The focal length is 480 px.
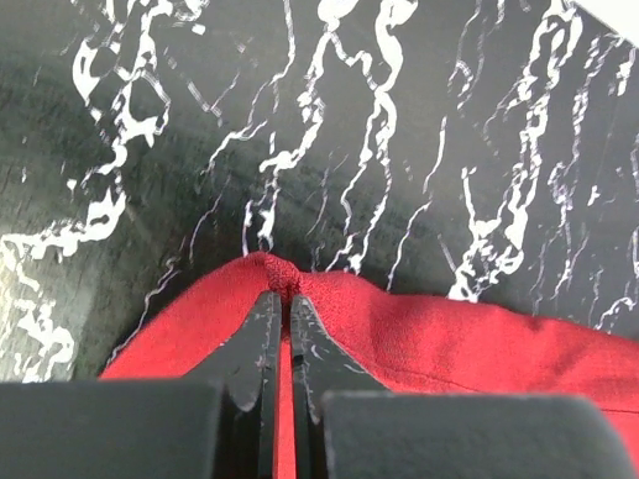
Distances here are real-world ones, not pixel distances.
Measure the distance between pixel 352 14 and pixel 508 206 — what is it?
0.590 ft

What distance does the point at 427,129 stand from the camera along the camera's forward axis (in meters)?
0.332

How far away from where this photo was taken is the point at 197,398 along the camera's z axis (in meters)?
0.033

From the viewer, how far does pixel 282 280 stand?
162 millimetres

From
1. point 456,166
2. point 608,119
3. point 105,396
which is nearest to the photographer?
point 105,396

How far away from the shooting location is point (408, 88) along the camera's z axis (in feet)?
1.063

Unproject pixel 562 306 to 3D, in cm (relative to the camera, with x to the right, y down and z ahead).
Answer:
(19.8, 5.5, 40.0)

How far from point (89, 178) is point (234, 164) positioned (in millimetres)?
79

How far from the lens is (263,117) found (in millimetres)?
284

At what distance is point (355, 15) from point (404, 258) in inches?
6.33

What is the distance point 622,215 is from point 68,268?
0.429 metres

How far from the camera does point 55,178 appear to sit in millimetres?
241

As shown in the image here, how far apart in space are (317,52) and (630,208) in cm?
31.2

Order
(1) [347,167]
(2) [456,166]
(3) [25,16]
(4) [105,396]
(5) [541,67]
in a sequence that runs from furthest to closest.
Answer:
(5) [541,67] → (2) [456,166] → (1) [347,167] → (3) [25,16] → (4) [105,396]

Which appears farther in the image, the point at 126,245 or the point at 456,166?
the point at 456,166

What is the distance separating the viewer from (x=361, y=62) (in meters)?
0.308

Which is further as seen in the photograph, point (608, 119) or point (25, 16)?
point (608, 119)

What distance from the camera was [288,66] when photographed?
28.8 cm

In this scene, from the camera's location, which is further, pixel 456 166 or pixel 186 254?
pixel 456 166

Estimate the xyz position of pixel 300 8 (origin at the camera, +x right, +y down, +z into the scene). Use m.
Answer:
(-0.011, -0.139, 0.289)

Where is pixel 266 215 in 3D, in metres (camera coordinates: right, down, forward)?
(-0.032, -0.014, 0.290)

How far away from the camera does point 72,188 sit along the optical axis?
0.245 metres

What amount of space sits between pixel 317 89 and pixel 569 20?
0.733 ft
